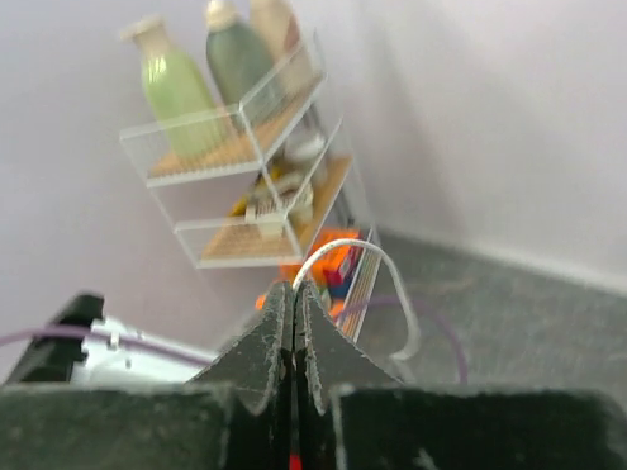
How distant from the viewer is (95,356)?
1.344ft

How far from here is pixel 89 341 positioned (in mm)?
417

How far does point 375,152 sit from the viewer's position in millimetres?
1036

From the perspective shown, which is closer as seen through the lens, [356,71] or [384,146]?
[356,71]

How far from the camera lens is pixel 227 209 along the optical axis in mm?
1011

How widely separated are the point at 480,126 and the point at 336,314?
0.401m

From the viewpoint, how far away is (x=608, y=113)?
0.670 meters

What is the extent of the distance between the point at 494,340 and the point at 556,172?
0.913 ft

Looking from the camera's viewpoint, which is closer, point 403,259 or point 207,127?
point 207,127

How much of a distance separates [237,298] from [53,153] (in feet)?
1.558

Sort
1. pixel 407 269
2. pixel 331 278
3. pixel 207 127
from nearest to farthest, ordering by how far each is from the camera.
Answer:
pixel 207 127
pixel 331 278
pixel 407 269

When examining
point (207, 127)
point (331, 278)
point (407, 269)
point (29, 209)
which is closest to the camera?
point (207, 127)

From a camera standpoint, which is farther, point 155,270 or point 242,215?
point 155,270

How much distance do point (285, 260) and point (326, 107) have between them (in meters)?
0.433

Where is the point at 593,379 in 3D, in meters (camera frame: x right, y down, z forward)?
(0.383, 0.198, 0.683)

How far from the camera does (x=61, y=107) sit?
0.761 metres

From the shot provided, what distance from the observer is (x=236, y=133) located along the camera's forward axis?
690 millimetres

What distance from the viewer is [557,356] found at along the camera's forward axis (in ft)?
2.392

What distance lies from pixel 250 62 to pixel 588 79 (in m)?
0.453

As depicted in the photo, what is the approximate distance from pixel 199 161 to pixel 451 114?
43.8 centimetres

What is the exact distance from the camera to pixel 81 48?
76.2cm

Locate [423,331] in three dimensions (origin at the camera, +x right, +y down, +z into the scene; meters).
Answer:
(0.188, 0.164, 0.851)

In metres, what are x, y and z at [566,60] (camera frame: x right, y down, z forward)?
(0.339, -0.234, 0.666)
